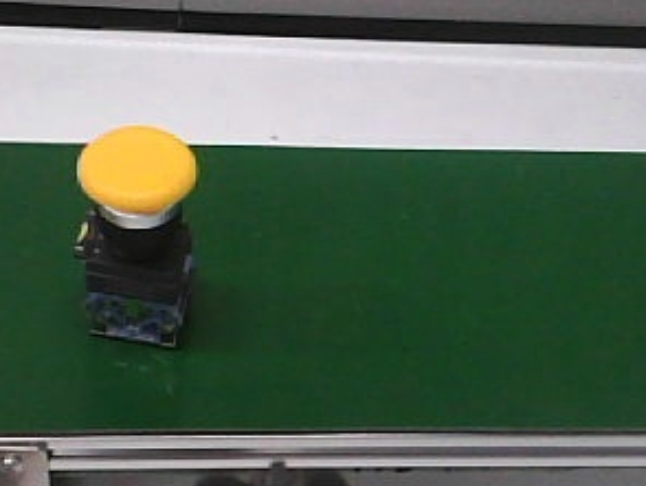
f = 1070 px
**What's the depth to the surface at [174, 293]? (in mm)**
359 mm

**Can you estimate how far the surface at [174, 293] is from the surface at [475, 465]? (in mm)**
124 mm

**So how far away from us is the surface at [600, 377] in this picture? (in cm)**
39.6 cm

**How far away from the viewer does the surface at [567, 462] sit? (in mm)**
388 mm

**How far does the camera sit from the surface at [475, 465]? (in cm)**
38.5 cm

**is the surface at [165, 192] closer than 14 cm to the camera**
No

